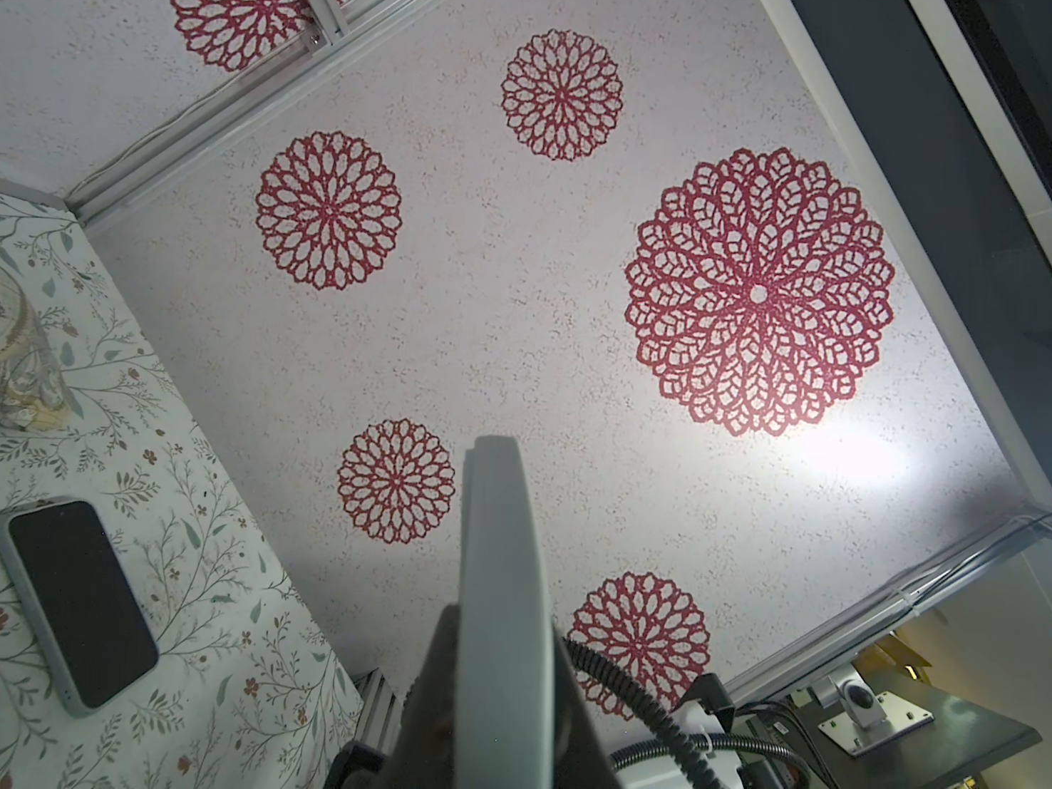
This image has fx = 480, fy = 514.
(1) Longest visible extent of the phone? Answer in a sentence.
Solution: The true length of the phone, not its pixel size, is 5.8 inches.
